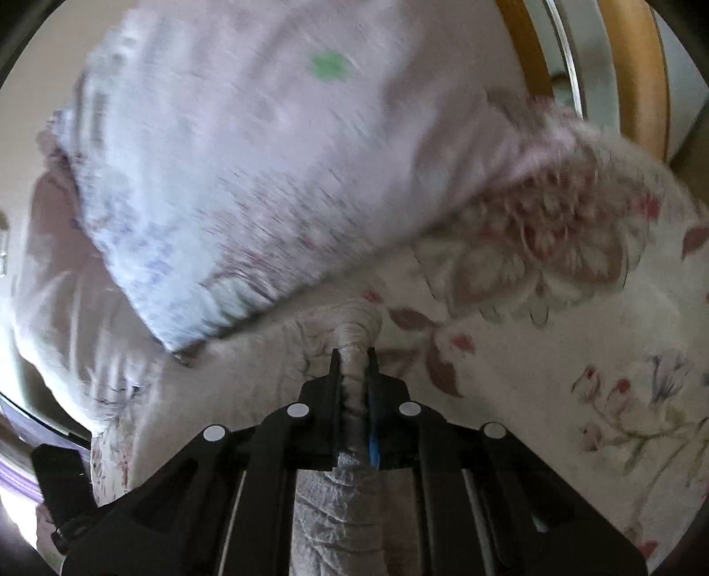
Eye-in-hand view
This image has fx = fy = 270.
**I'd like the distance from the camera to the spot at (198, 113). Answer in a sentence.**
From the viewpoint of this photo, the spot at (198, 113) is 130 mm away.

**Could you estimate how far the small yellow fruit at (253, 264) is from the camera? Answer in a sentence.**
This photo doesn't show any small yellow fruit.

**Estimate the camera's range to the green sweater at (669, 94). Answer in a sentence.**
There isn't a green sweater in this view.

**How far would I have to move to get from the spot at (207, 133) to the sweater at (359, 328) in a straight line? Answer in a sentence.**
The vector from the spot at (207, 133) to the sweater at (359, 328) has a length of 156 mm.

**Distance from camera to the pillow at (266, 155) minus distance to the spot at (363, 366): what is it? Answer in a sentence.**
The extra depth of the pillow at (266, 155) over the spot at (363, 366) is 29 mm.

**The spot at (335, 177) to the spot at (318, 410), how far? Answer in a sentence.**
Between the spot at (335, 177) and the spot at (318, 410), the distance is 123 mm.

